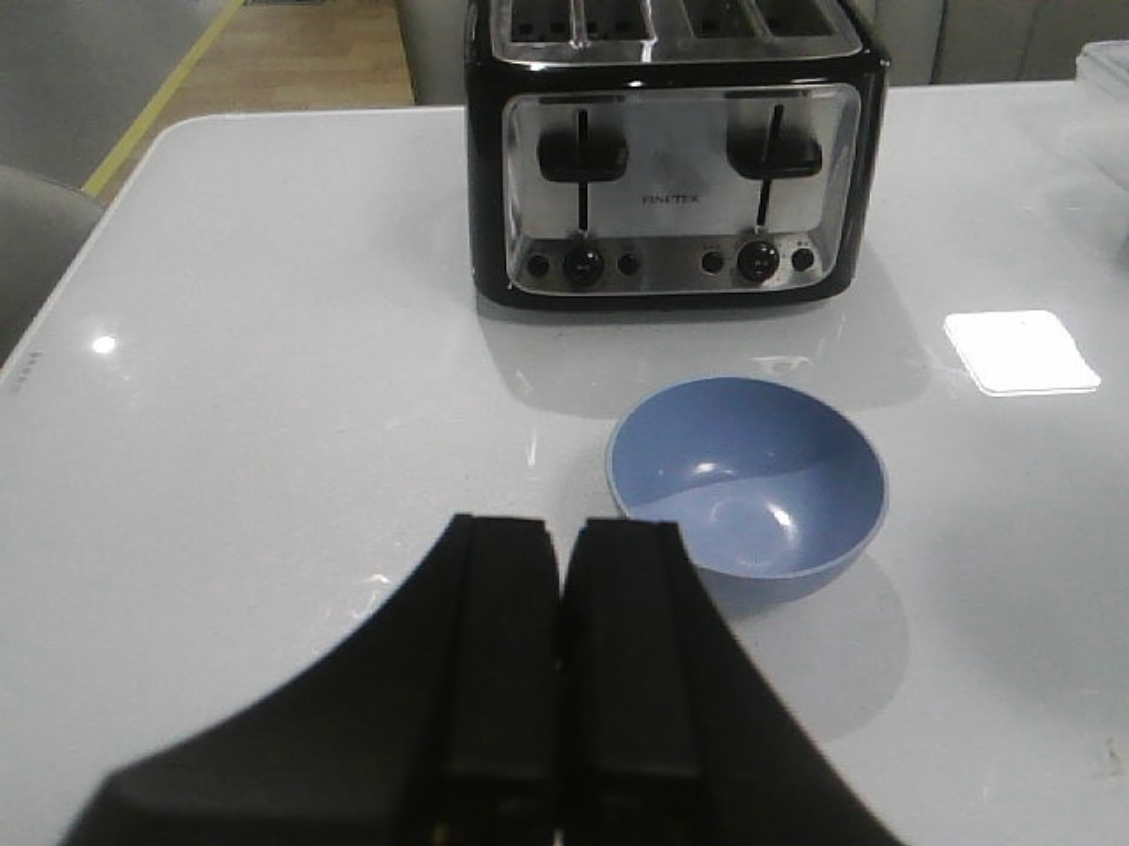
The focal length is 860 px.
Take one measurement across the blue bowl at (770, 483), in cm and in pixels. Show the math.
Physical size: about 13.3 cm
Edges: (626, 417), (869, 538)
Size in pixels = sqrt((869 - 626)^2 + (538 - 417)^2) = 271 px
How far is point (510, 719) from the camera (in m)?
0.08
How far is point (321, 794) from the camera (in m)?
0.06
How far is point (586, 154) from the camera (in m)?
0.52
